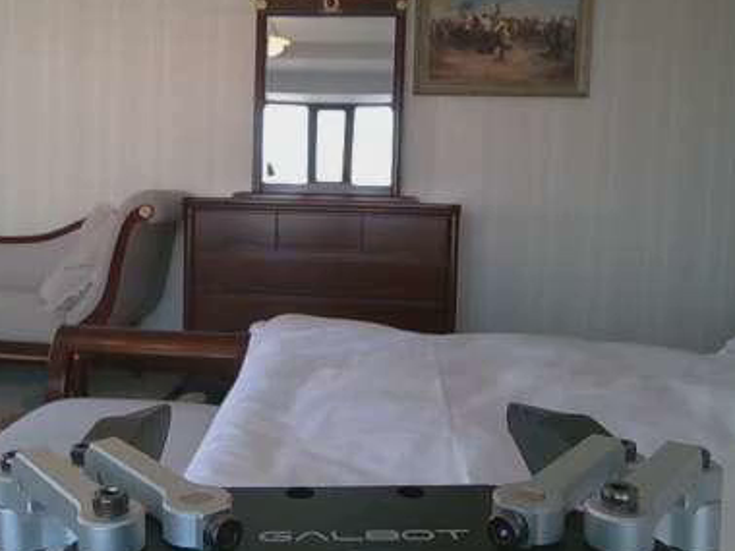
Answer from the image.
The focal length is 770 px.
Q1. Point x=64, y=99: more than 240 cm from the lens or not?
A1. Yes.

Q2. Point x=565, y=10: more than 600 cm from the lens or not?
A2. No.

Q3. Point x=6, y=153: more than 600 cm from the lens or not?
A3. No.

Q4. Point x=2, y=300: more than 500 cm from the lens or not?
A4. No.

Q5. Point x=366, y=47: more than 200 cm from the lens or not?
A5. Yes.

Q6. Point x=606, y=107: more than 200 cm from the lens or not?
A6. Yes.

